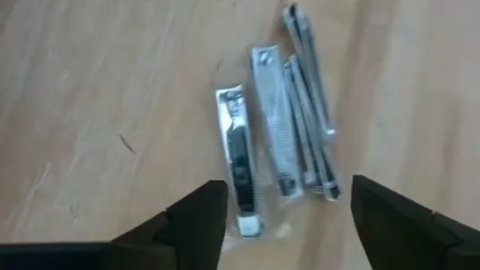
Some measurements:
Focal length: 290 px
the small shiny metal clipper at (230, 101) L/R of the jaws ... left
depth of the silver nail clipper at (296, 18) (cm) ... 16.0
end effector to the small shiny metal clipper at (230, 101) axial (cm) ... 5.0
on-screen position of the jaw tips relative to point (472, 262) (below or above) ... above
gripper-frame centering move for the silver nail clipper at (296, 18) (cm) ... right by 0.9, up by 6.2
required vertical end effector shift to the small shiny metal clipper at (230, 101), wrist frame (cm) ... up by 2.1
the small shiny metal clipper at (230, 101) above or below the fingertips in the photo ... above
